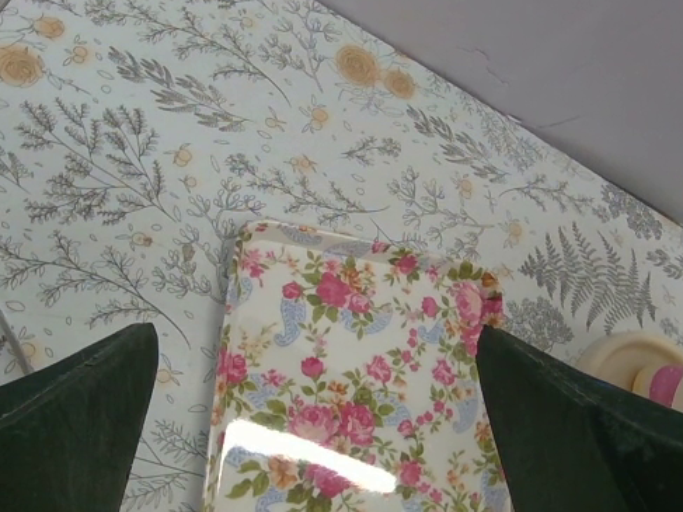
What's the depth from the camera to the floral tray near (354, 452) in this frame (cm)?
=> About 36.0 centimeters.
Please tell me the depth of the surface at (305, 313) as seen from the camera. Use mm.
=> Looks like 378 millimeters.
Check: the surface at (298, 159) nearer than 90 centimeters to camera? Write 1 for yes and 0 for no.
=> 1
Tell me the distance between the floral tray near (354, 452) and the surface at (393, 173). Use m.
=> About 0.219 meters.
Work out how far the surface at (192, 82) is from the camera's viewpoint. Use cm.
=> Depth: 40.4 centimeters.
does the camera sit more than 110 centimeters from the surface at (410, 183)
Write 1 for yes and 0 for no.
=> 0
